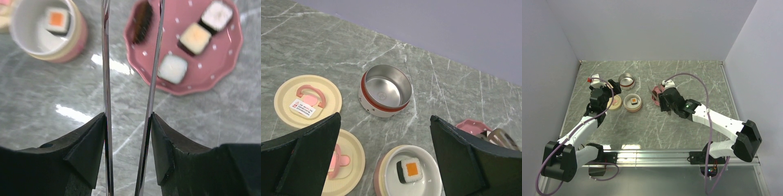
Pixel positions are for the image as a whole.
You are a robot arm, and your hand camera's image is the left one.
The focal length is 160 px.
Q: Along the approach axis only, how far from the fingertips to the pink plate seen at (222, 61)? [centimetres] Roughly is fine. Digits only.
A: 14
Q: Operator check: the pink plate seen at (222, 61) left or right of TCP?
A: right
